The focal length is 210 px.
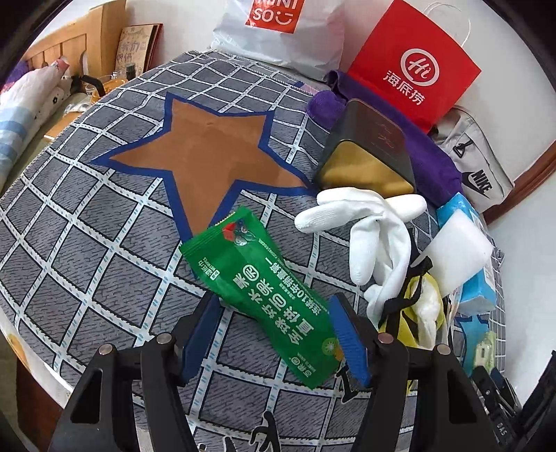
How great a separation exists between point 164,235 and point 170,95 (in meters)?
0.176

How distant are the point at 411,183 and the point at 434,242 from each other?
5.3cm

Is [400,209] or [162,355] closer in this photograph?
[162,355]

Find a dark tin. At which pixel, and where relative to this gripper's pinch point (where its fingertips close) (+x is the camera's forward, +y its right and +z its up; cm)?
(368, 153), offset (0.9, 7.0, 10.1)

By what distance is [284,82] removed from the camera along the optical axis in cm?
26.9

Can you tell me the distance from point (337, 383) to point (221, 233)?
12.8 cm

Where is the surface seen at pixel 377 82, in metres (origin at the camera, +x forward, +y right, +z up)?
(0.306, 0.210, 0.325)

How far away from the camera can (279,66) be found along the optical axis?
0.298 m

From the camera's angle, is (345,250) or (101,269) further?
(345,250)

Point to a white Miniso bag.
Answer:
(278,31)

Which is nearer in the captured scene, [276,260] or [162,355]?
[162,355]

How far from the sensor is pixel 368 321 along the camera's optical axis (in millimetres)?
84

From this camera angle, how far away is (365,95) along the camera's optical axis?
0.327 m

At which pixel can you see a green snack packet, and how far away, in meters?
(263, 292), 0.124 meters

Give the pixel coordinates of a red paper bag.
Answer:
(413,62)

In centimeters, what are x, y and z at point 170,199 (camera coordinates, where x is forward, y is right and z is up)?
(13.5, -7.3, 2.9)

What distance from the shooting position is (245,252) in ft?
0.422

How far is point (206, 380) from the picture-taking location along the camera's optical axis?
99 millimetres

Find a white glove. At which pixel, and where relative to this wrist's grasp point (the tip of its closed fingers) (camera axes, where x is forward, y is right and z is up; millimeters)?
[375, 229], offset (6, 70, 43)

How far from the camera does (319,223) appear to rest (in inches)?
5.51

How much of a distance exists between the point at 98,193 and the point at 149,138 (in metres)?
0.068

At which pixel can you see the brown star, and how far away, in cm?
(212, 153), 16.3 cm

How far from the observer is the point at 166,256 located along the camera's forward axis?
0.394 feet
